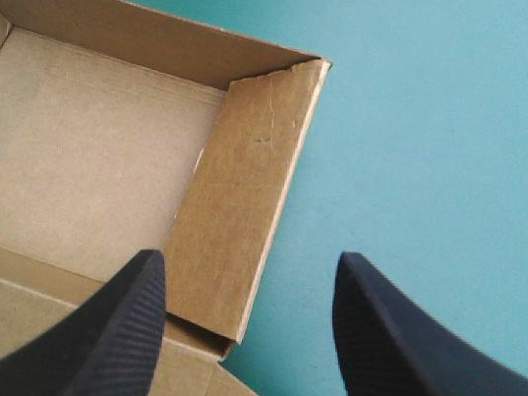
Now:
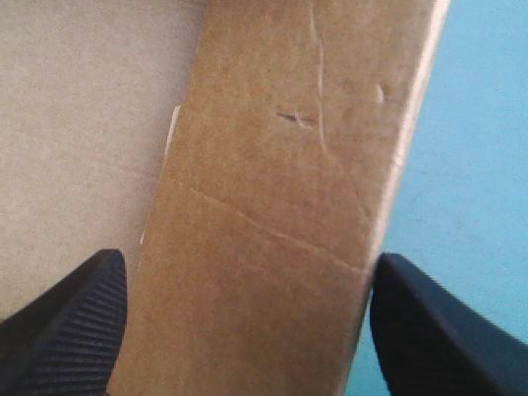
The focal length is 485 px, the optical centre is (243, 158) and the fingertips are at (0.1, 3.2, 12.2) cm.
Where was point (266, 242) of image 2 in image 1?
[243, 192]
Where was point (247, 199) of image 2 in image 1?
[236, 178]
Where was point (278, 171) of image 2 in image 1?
[251, 162]
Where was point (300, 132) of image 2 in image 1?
[262, 145]
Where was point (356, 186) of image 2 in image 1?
[282, 157]
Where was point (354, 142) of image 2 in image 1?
[283, 143]
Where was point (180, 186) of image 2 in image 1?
[201, 184]
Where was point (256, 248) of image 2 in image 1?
[238, 196]
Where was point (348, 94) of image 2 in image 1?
[282, 126]
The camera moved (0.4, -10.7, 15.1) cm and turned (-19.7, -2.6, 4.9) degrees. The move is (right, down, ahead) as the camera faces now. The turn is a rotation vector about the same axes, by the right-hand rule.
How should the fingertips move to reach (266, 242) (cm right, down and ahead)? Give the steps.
In image 1: (243, 192)
Lens distortion: small
Corrected for the turn = (243, 192) rotated by (19.7, 2.6, -4.9) degrees = (261, 21)
Disparity in y = 21 − 242 = -221 px
Pixels from centre = 21 − 158 = -137 px
Depth = (focal length × move down − pixels from centre × move ahead) / disparity = (485 × (-10.7) − (-137) × 15.1) / (-221) = (-5189.5 − (-2068.7)) / (-221) = -3120.8 / (-221) = 14.1 cm
Right of the camera = (x − centre x) × depth / focal length = (266 − 243) × 14.1 / 485 = 0.7 cm
Down from the camera = (y − centre y) × depth / focal length = (242 − 158) × 14.1 / 485 = 2.4 cm
Offset = (right, down, depth) − fingertips = (0.7, 2.4, 14.1) − (0.1, 3.2, 12.2) = (0.6, -0.8, 1.9) cm
Between the fingers? no
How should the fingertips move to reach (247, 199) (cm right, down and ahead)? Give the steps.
In image 1: (236, 178)
Lens distortion: small
Corrected for the turn = (236, 178) rotated by (19.7, 2.6, -4.9) degrees = (253, 6)
Disparity in y = 6 − 199 = -193 px
Pixels from centre = 6 − 158 = -152 px
Depth = (focal length × move down − pixels from centre × move ahead) / disparity = (485 × (-10.7) − (-152) × 15.1) / (-193) = (-5189.5 − (-2295.2)) / (-193) = -2894.3 / (-193) = 15.0 cm
Right of the camera = (x − centre x) × depth / focal length = (247 − 243) × 15.0 / 485 = 0.1 cm
Down from the camera = (y − centre y) × depth / focal length = (199 − 158) × 15.0 / 485 = 1.3 cm
Offset = (right, down, depth) − fingertips = (0.1, 1.3, 15.0) − (0.1, 3.2, 12.2) = (0.0, -1.9, 2.8) cm
Between the fingers? no
